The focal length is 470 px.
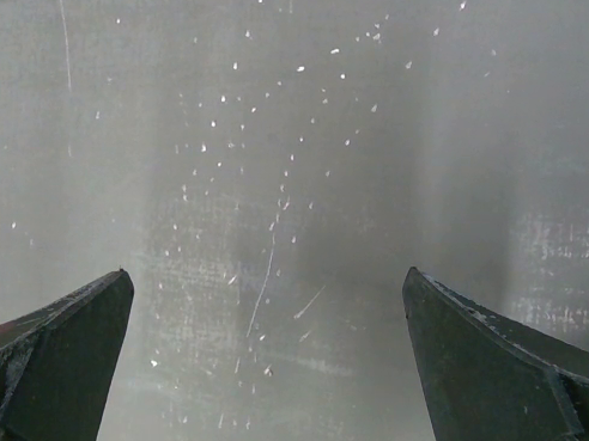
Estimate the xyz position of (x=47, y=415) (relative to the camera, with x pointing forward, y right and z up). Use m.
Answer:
(0.093, -0.050, -0.040)

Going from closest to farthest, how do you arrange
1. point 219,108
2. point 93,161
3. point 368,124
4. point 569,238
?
point 569,238
point 368,124
point 219,108
point 93,161

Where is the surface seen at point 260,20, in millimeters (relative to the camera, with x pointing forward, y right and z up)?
(204, -15, 88)

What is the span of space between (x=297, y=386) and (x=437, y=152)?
11.0 cm

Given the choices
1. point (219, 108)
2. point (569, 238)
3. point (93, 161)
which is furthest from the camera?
point (93, 161)

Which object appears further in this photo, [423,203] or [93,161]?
[93,161]

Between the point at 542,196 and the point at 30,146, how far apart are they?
244mm

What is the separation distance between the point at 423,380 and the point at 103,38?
0.21 metres

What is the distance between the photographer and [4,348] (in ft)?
0.27

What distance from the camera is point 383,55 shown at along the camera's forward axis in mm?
187

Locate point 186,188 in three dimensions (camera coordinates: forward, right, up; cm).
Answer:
(21.3, -5.0, 1.5)

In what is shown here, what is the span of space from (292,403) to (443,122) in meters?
0.13

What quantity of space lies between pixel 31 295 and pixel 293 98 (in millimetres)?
171

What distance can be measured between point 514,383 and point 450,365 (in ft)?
0.10

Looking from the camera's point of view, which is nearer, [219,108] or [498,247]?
[498,247]

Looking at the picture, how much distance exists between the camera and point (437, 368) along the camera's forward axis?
0.403 ft

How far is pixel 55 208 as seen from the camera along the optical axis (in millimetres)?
238

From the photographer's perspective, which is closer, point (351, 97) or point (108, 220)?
point (351, 97)

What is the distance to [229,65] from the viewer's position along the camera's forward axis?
0.683ft

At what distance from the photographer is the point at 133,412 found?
21.9cm

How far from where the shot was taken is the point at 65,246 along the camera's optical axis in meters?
0.23

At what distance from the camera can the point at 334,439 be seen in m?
0.19

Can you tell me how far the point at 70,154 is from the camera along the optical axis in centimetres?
23.6
